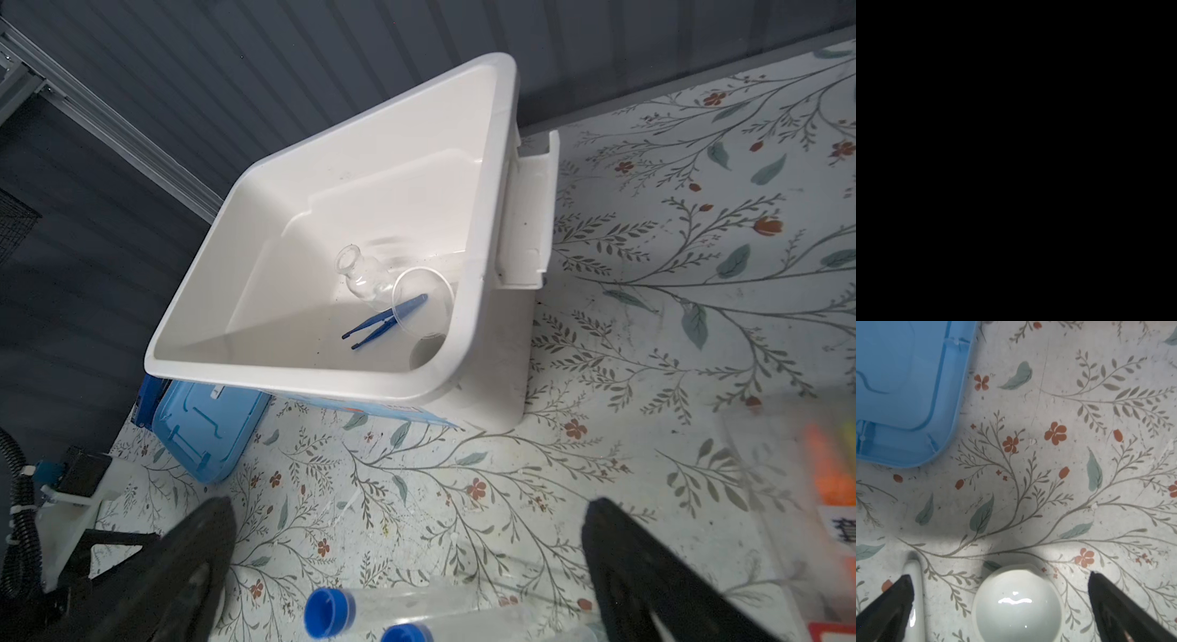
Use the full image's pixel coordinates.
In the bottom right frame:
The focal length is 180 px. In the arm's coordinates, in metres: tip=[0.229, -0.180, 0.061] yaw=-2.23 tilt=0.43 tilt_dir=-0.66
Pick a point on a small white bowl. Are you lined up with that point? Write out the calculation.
Small white bowl: at (1017, 605)
Where the gripper would land: (999, 545)
Offset right in the image: about 0.014 m
Offset up in the image: about -0.043 m
Image right, in the arm's axes = (cos(yaw), sin(yaw)) = (cos(-2.23), sin(-2.23)) = (-0.612, -0.790)
Image up, in the arm's axes = (-sin(yaw), cos(yaw)) = (0.790, -0.612)
Move = offset right * image right + offset up * image up = 0.014 * (-0.612, -0.790) + (-0.043) * (0.790, -0.612) = (-0.043, 0.015) m
Goal = tip + move = (0.229, -0.180) + (-0.043, 0.015) = (0.186, -0.165) m
Distance to move = sqrt((-0.043)^2 + 0.015^2) = 0.046 m
Lined up (within 0.02 m)? 0.046 >= 0.02, so no
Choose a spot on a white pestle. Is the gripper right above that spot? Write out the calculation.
White pestle: at (917, 571)
Where the gripper would land: (999, 545)
Offset right in the image: about -0.064 m
Offset up in the image: about -0.017 m
Image right, in the arm's axes = (cos(yaw), sin(yaw)) = (cos(-2.23), sin(-2.23)) = (-0.612, -0.790)
Image up, in the arm's axes = (-sin(yaw), cos(yaw)) = (0.790, -0.612)
Move = offset right * image right + offset up * image up = -0.064 * (-0.612, -0.790) + (-0.017) * (0.790, -0.612) = (0.026, 0.061) m
Goal = tip + move = (0.229, -0.180) + (0.026, 0.061) = (0.255, -0.119) m
Distance to move = sqrt(0.026^2 + 0.061^2) = 0.066 m
Lined up (within 0.02 m)? 0.066 >= 0.02, so no
